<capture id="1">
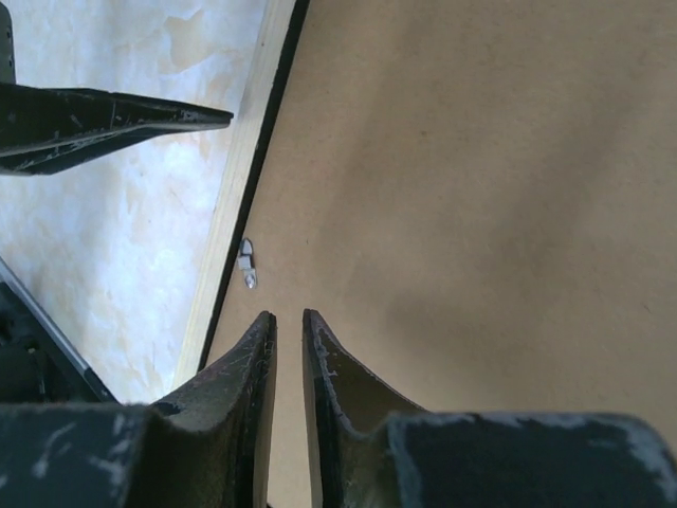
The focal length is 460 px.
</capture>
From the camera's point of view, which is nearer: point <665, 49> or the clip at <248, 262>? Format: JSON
{"value": "point <665, 49>"}
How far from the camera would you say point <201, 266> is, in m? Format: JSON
{"value_m": 0.25}
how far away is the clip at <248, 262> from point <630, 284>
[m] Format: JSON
{"value_m": 0.15}
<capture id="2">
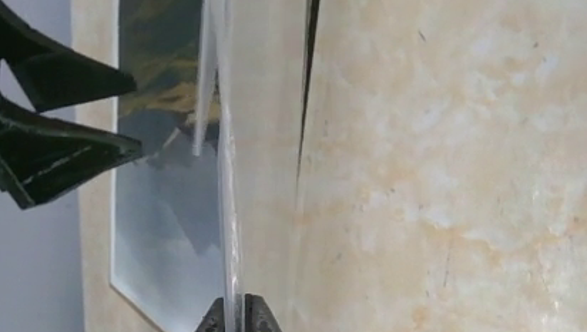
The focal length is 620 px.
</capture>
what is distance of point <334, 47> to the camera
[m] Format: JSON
{"value_m": 0.39}
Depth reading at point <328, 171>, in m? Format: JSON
{"value_m": 0.40}
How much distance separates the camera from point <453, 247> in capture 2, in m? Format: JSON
{"value_m": 0.32}
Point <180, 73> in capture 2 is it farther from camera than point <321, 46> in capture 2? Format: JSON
{"value": true}
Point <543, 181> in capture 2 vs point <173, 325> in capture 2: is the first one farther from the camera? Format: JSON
{"value": false}
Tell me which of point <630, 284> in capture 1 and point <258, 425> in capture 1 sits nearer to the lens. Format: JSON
{"value": "point <258, 425> in capture 1"}
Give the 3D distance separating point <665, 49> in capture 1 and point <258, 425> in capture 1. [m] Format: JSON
{"value_m": 0.14}
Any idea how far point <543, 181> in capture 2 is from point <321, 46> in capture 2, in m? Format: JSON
{"value_m": 0.17}
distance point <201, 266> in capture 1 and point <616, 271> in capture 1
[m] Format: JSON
{"value_m": 0.19}
